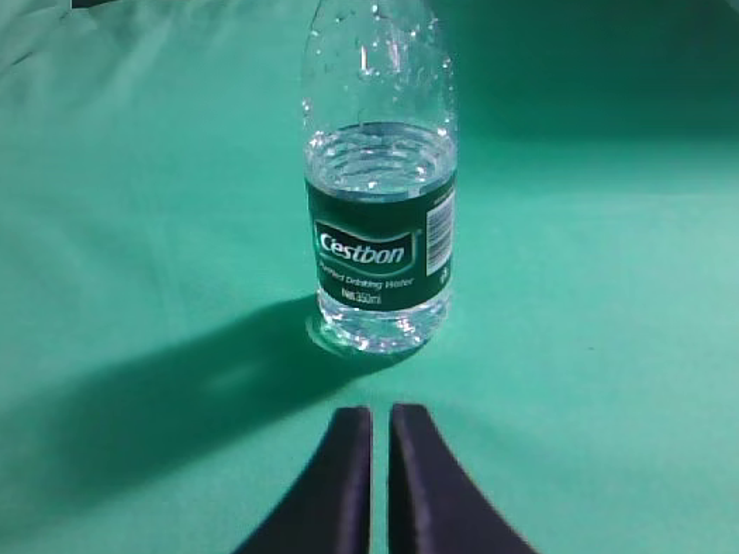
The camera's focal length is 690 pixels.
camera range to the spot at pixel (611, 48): 21.6 inches
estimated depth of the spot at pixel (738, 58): 20.5 inches
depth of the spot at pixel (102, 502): 10.0 inches
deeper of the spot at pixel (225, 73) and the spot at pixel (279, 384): the spot at pixel (225, 73)
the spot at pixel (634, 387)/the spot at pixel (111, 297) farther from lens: the spot at pixel (111, 297)
